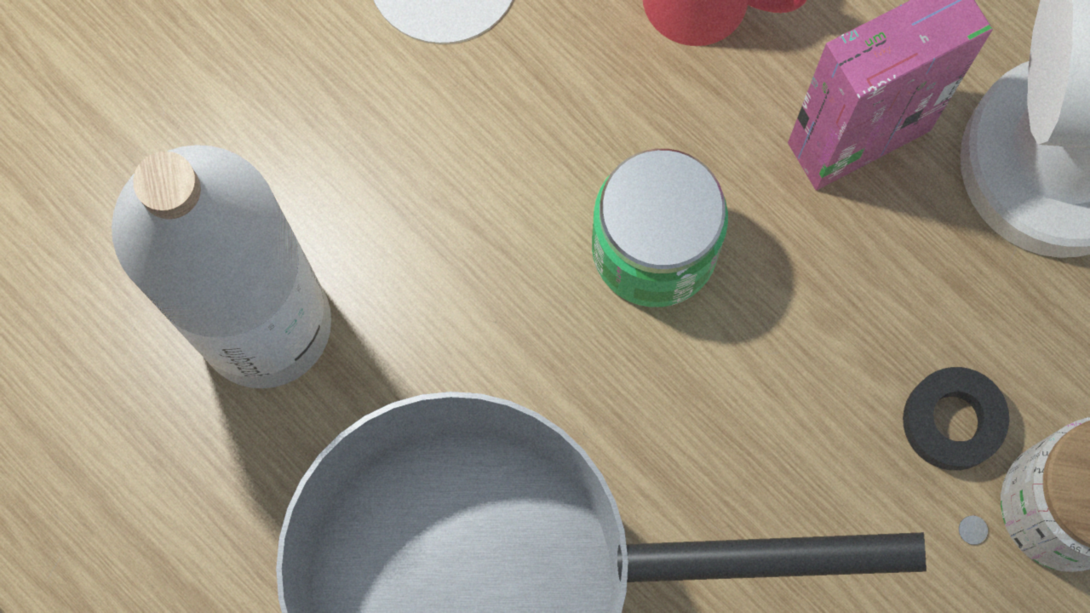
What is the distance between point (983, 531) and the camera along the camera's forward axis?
1157mm

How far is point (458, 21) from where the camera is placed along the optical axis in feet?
4.056

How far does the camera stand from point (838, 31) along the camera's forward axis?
48.71 inches

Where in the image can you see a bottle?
(222, 264)

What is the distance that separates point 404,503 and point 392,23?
0.325 meters

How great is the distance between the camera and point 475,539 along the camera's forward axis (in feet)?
3.794

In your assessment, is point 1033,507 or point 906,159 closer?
point 1033,507

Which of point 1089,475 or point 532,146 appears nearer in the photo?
point 1089,475

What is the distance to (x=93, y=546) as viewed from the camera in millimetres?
1161

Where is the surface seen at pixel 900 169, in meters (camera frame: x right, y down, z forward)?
(0.235, -0.091, 1.215)

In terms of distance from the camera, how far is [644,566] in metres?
1.040

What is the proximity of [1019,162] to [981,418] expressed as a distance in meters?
0.166

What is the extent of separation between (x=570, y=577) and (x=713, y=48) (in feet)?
1.206

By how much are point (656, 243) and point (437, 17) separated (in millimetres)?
248

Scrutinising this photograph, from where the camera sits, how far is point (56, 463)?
1.173 m

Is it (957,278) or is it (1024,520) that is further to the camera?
(957,278)

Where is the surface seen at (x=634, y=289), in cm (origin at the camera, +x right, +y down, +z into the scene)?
(5.6, -1.1, 115.3)

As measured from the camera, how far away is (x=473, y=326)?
3.911 ft
